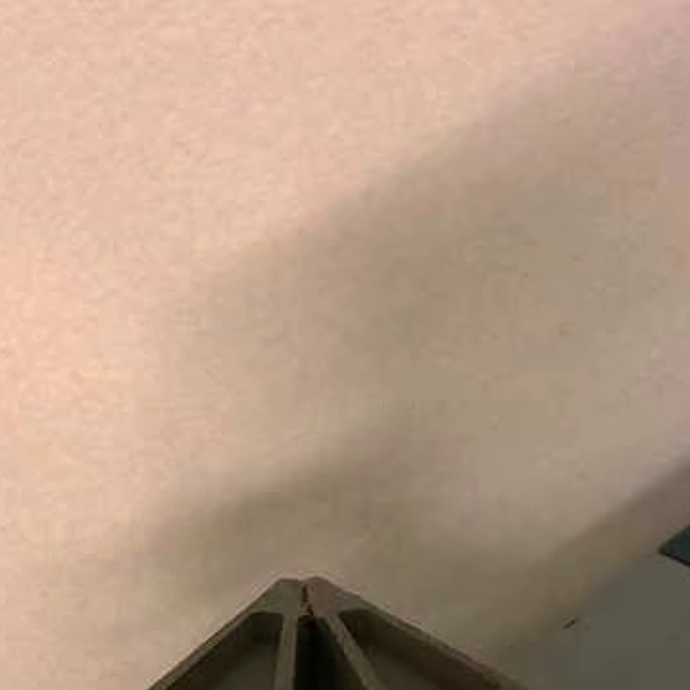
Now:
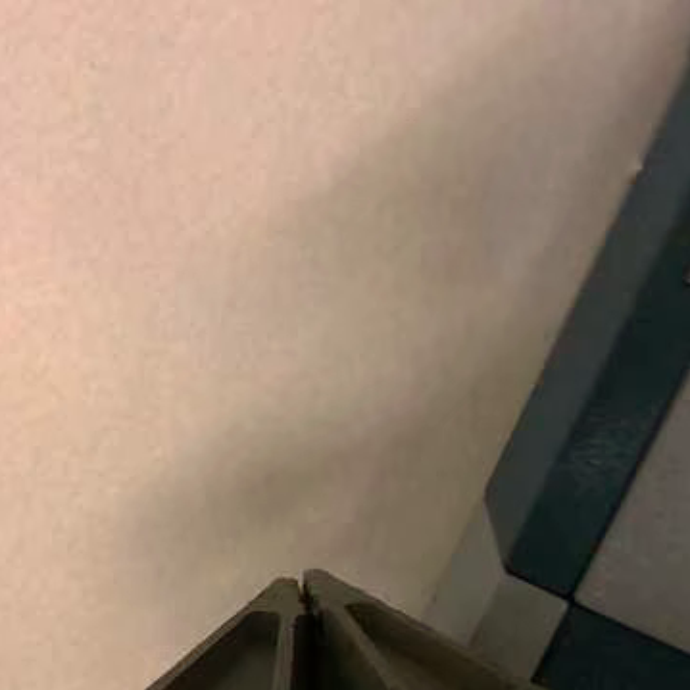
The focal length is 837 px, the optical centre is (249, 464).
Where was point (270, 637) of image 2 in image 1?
on the gripper
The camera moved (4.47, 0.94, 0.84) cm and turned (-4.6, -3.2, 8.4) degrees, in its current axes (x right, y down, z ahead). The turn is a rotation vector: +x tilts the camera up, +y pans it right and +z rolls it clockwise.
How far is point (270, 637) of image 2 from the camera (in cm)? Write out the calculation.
In image 1: it moves with the camera, so can't triangulate
Depth ≈ 11.2 cm
